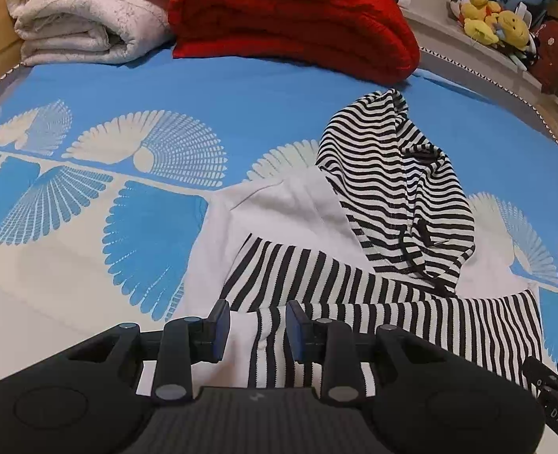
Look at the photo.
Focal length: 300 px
Question: Estimate depth: pixel [10, 274].
(a) 5 centimetres (b) 24 centimetres (c) 11 centimetres
Answer: b

Question: For this image, determine the depth of pixel [448, 84].
(a) 116 centimetres (b) 68 centimetres
Answer: b

Question: how far away is pixel [422, 120] from the camera in this shot
(a) 162 centimetres (b) 31 centimetres (c) 54 centimetres (d) 93 centimetres
Answer: c

Question: Could you estimate how far pixel [57, 331] is from the camera?
(a) 22 centimetres (b) 55 centimetres (c) 35 centimetres
Answer: a

